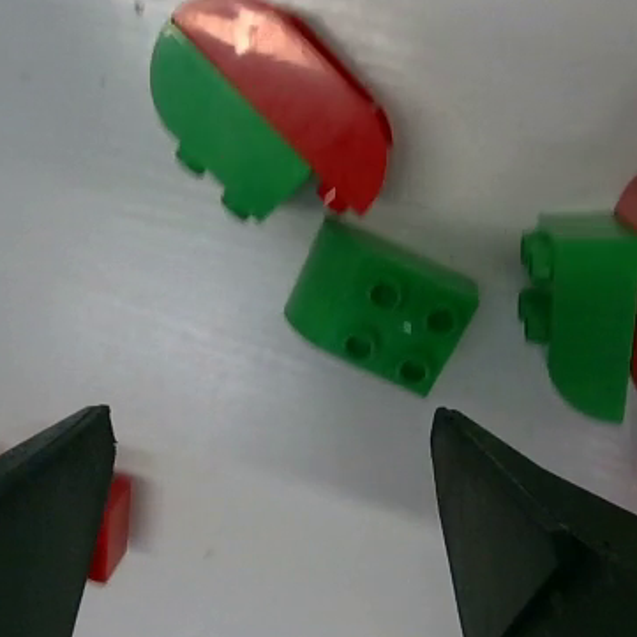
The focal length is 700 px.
**Question:** The red lego at pixel column 263, row 50 is the destination. Which way should the green lego at pixel column 373, row 302 be pushed: left or right?
(1) left (2) right
**Answer:** (1)

**Question:** For moving the green lego at pixel column 373, row 302 to the red lego at pixel column 263, row 50, state the direction in the image: up or down.
(1) down (2) up
**Answer:** (2)

